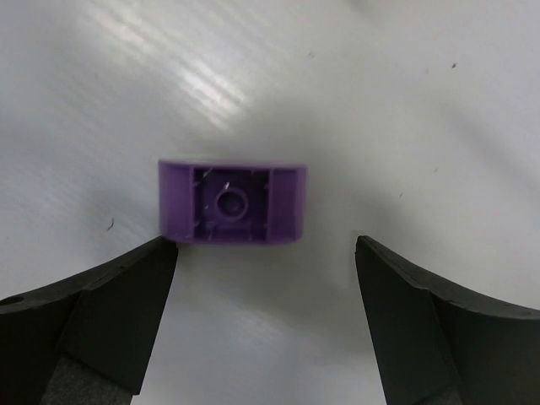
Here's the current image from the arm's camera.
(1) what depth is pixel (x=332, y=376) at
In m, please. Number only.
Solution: 0.172
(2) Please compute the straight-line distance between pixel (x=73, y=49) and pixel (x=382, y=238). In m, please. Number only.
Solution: 0.158
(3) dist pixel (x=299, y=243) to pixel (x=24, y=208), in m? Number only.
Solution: 0.122
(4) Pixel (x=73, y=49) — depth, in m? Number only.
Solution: 0.133
